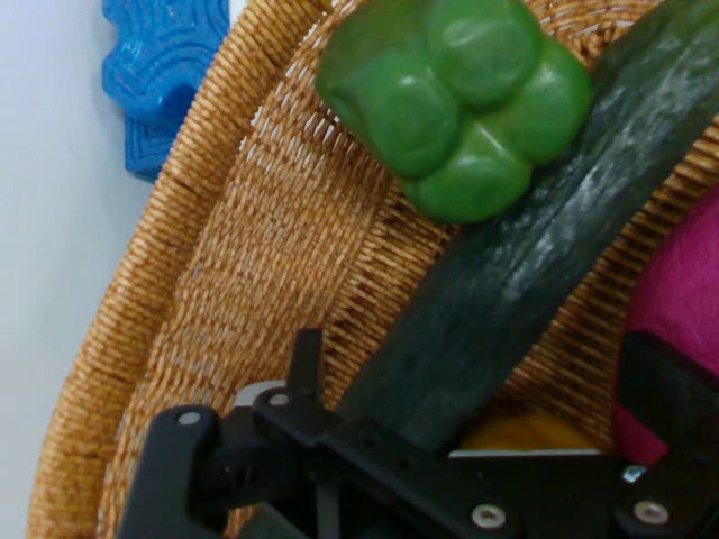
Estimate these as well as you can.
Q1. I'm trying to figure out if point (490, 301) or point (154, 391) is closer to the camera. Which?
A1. Point (490, 301) sits closer.

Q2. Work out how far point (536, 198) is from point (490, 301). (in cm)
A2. Straight line: 2.8 centimetres.

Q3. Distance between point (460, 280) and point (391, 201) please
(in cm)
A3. Around 5.6 centimetres, point to point.

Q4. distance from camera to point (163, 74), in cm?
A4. The depth is 57.9 centimetres.

